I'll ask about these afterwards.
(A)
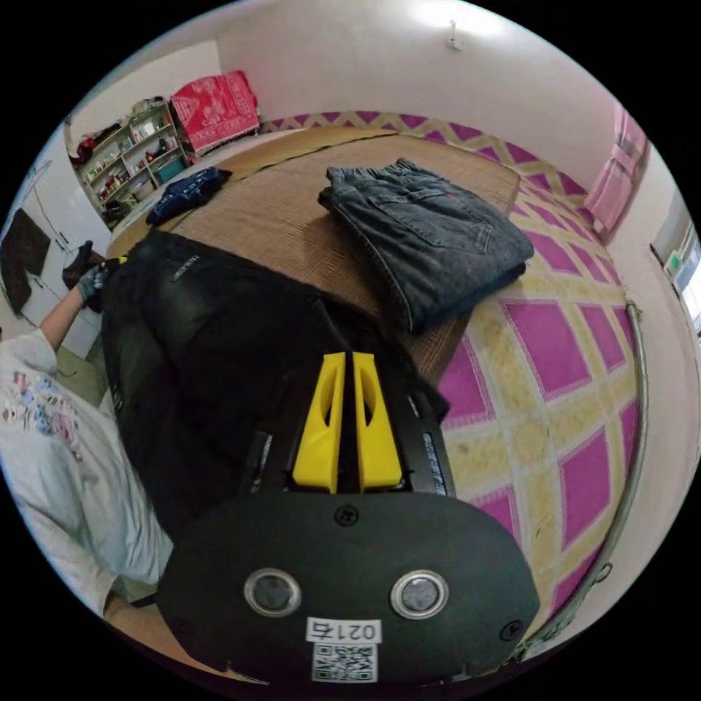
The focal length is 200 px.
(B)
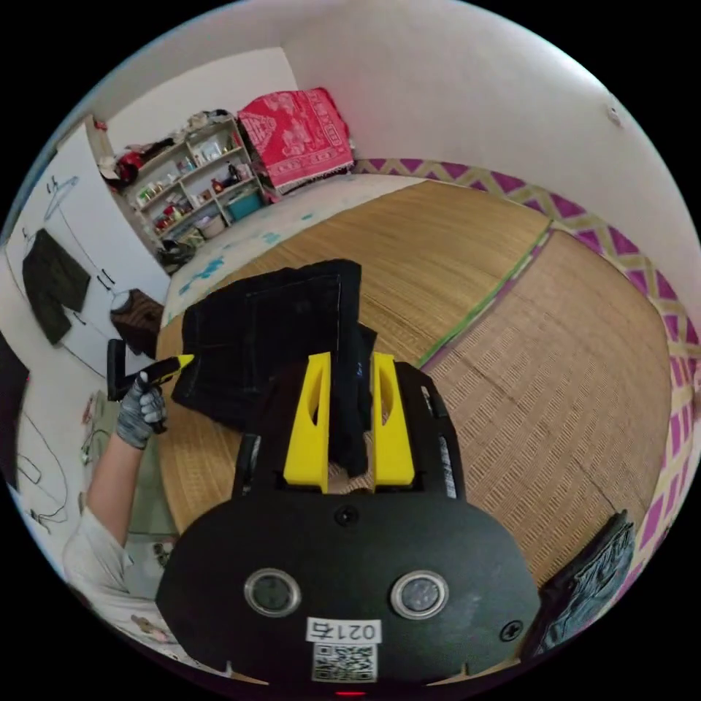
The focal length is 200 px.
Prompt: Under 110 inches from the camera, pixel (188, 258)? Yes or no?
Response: yes

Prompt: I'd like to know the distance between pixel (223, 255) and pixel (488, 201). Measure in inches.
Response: 60.0 inches

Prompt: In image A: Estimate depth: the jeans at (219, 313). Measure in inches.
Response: 10.9 inches

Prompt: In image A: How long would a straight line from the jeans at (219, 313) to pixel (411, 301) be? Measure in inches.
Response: 10.9 inches

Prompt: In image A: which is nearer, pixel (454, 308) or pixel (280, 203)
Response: pixel (454, 308)

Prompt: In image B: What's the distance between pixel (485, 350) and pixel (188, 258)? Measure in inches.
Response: 80.8 inches

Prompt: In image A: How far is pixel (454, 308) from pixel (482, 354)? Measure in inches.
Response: 3.0 inches

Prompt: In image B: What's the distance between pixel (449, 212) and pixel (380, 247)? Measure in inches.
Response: 16.8 inches

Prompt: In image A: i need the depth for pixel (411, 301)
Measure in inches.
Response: 8.3 inches

